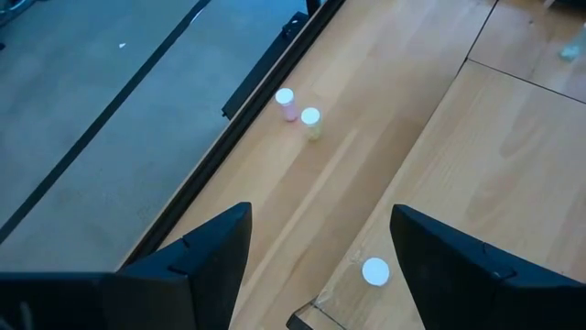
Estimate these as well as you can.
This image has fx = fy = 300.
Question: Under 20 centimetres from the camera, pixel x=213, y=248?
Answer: Yes.

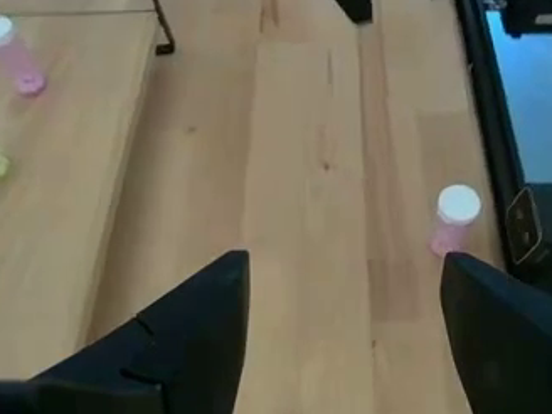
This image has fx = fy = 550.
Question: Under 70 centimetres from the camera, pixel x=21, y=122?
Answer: Yes.

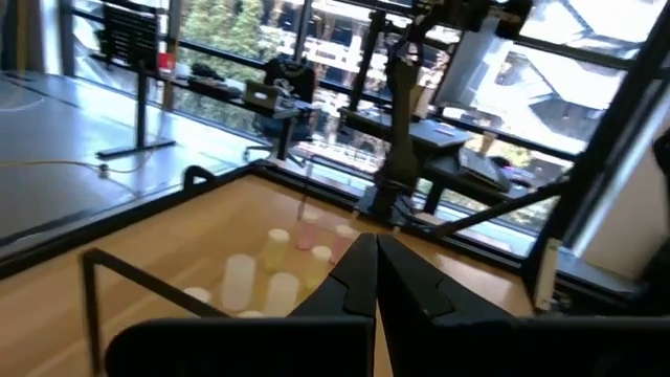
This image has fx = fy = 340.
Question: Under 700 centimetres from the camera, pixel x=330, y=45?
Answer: Yes.

